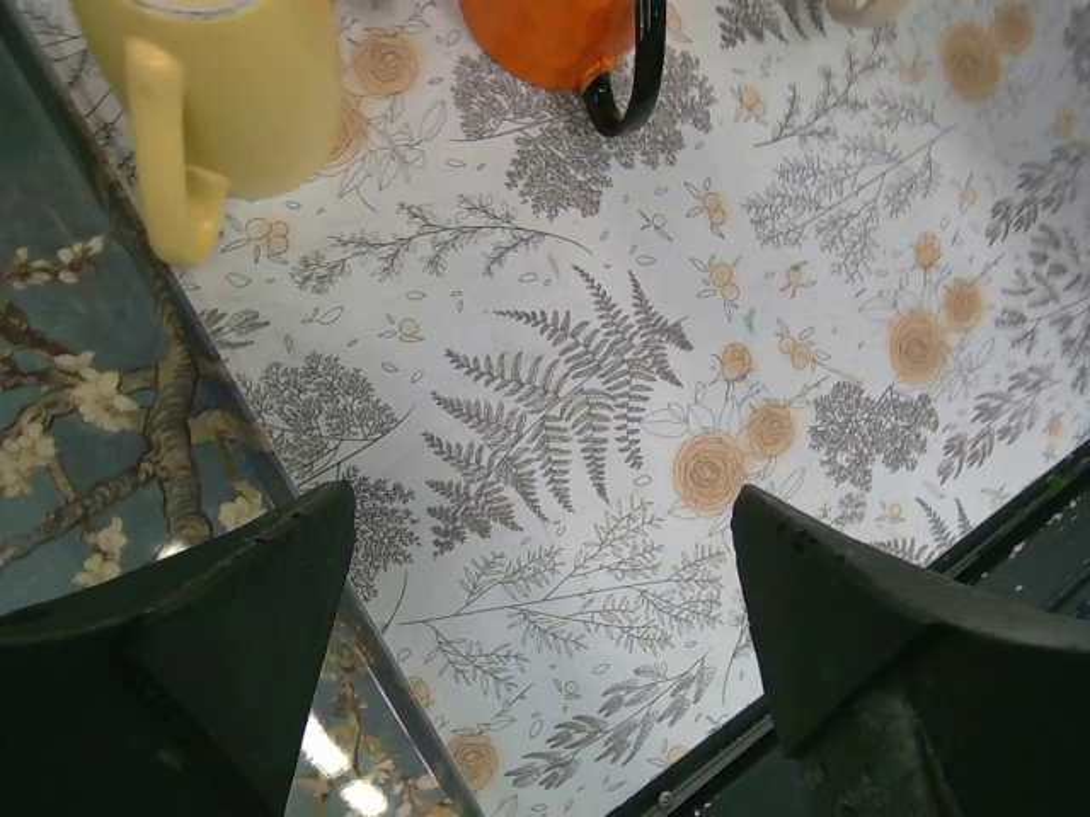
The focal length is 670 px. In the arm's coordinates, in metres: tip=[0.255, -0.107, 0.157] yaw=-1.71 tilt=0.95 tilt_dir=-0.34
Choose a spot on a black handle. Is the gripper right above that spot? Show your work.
Black handle: at (600, 102)
Going straight down, the gripper lands at: (449, 477)
Gap right in the image ≈ 0.061 m
Gap up in the image ≈ 0.169 m
Image right, in the arm's axes = (cos(yaw), sin(yaw)) = (cos(-1.71), sin(-1.71)) = (-0.139, -0.990)
Image up, in the arm's axes = (-sin(yaw), cos(yaw)) = (0.990, -0.139)
Move = gap right * image right + gap up * image up = 0.061 * (-0.139, -0.990) + 0.169 * (0.990, -0.139) = (0.159, -0.084) m
Goal = tip + move = (0.255, -0.107) + (0.159, -0.084) = (0.414, -0.191) m
Length of the move = sqrt(0.159^2 + (-0.084)^2) = 0.180 m
Lined up (within 0.02 m)? 0.180 >= 0.02, so no
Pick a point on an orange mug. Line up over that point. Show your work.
Orange mug: at (557, 43)
Going straight down, the gripper lands at: (449, 477)
Gap right in the image ≈ 0.036 m
Gap up in the image ≈ 0.184 m
Image right, in the arm's axes = (cos(yaw), sin(yaw)) = (cos(-1.71), sin(-1.71)) = (-0.139, -0.990)
Image up, in the arm's axes = (-sin(yaw), cos(yaw)) = (0.990, -0.139)
Move = gap right * image right + gap up * image up = 0.036 * (-0.139, -0.990) + 0.184 * (0.990, -0.139) = (0.177, -0.061) m
Goal = tip + move = (0.255, -0.107) + (0.177, -0.061) = (0.432, -0.168) m
Length of the move = sqrt(0.177^2 + (-0.061)^2) = 0.187 m
Lined up to begin with (within 0.02 m)? 0.187 >= 0.02, so no
